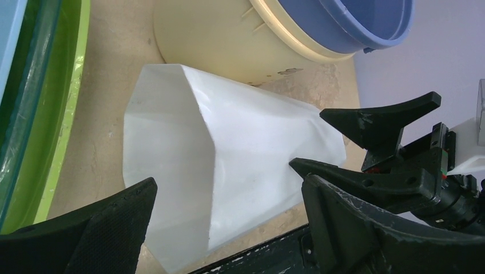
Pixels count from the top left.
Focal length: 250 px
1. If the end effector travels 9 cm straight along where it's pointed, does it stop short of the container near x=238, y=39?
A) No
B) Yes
B
